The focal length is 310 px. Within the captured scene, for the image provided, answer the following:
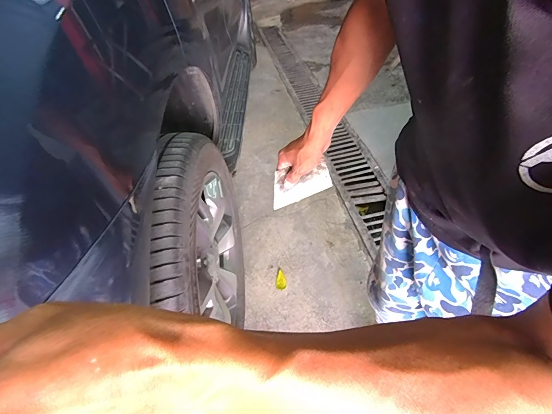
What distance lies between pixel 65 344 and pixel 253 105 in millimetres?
2621

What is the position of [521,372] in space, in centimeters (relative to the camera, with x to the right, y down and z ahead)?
(13.2, 8.9, 16.7)

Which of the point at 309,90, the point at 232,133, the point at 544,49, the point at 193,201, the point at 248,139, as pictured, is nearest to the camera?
the point at 544,49

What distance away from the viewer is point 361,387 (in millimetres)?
169

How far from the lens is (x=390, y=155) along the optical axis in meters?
1.91

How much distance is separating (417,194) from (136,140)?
0.97m

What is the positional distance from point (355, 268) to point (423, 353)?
3.935ft

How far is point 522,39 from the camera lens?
167 mm

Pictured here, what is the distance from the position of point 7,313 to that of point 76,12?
0.87 metres

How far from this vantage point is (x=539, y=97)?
0.17m

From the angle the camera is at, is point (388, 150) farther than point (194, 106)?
Yes

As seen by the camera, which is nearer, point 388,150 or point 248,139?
point 388,150

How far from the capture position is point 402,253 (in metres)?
0.61

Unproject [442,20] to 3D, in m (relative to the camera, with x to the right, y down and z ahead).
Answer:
(0.120, -0.134, 0.224)

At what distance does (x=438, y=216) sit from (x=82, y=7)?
0.97 m

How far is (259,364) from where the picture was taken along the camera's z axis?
16.4cm

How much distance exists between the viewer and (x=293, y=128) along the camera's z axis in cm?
224.8

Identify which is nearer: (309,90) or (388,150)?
(388,150)

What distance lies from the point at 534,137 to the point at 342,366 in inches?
6.90

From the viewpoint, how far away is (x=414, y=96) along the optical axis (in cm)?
31.4

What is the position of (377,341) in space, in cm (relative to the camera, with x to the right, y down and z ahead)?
(6.3, 8.3, 19.4)

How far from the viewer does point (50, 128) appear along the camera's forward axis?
95.8cm

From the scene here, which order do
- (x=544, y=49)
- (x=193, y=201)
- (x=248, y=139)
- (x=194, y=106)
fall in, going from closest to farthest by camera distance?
(x=544, y=49) → (x=193, y=201) → (x=194, y=106) → (x=248, y=139)
